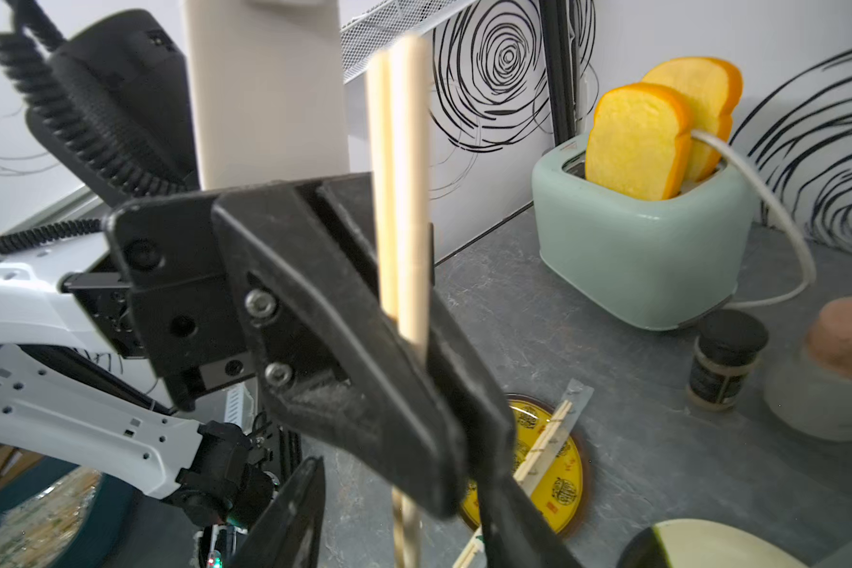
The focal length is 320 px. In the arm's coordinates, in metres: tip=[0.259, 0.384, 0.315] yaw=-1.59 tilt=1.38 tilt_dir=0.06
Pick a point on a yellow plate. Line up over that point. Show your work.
Yellow plate: at (557, 496)
Spot straight below the gripper: below the image
Gap right in the image ≈ 0.047 m
Gap up in the image ≈ 0.088 m
Image right, in the arm's axes = (cos(yaw), sin(yaw)) = (cos(-1.59), sin(-1.59)) = (-0.019, -1.000)
Image up, in the arm's axes = (-sin(yaw), cos(yaw)) = (1.000, -0.019)
Move = gap right × image right + gap up × image up = 0.047 × (-0.019, -1.000) + 0.088 × (1.000, -0.019) = (0.087, -0.049) m
Target = tip + move = (0.259, 0.384) + (0.087, -0.049) = (0.346, 0.335) m
Distance to move = √(0.087² + (-0.049)²) = 0.100 m
Lined up before the move (within 0.02 m)? 0.100 ≥ 0.02, so no
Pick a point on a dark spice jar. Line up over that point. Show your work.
Dark spice jar: at (730, 342)
Spot straight below the gripper: below the image
Gap right in the image ≈ 0.208 m
Gap up in the image ≈ 0.135 m
Image right, in the arm's axes = (cos(yaw), sin(yaw)) = (cos(-1.59), sin(-1.59)) = (-0.019, -1.000)
Image up, in the arm's axes = (-sin(yaw), cos(yaw)) = (1.000, -0.019)
Move = gap right × image right + gap up × image up = 0.208 × (-0.019, -1.000) + 0.135 × (1.000, -0.019) = (0.131, -0.211) m
Target = tip + move = (0.259, 0.384) + (0.131, -0.211) = (0.390, 0.173) m
Distance to move = √(0.131² + (-0.211)²) = 0.248 m
Lined up before the move (within 0.02 m)? 0.248 ≥ 0.02, so no
